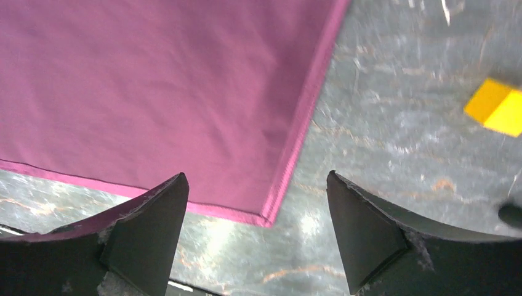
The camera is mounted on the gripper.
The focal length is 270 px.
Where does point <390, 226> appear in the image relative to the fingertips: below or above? below
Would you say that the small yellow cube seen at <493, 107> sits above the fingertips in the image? yes
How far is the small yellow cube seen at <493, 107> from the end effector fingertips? 0.161 m
